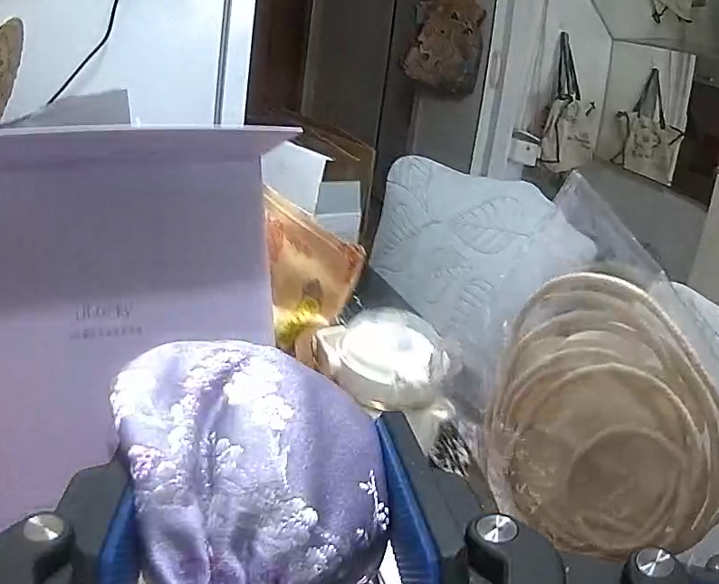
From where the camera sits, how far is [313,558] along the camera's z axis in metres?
0.08

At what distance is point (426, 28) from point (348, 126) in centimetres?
134.2

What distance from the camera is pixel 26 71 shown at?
745mm

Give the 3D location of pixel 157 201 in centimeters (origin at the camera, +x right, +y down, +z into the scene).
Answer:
(-11.9, -5.4, 31.2)

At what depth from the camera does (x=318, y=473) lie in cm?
8.8

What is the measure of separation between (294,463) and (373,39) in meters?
3.40

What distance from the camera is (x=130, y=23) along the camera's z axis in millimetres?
792

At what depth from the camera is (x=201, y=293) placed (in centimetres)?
33.2

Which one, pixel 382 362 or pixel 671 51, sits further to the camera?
pixel 671 51

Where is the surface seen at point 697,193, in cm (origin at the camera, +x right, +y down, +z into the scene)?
(168.1, -45.6, 233.4)

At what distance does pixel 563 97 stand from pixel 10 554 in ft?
7.29

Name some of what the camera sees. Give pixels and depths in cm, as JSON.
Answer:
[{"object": "purple pouch", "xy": [258, 481], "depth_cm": 8.4}, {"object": "lavender box", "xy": [95, 300], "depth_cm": 29.2}]

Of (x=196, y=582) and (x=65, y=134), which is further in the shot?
(x=65, y=134)

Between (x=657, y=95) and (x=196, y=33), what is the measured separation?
2.22m

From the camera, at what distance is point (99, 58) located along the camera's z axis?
792 mm

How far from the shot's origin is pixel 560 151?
199.8 centimetres

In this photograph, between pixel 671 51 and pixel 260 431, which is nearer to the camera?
pixel 260 431

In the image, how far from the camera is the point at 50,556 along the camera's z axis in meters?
0.06
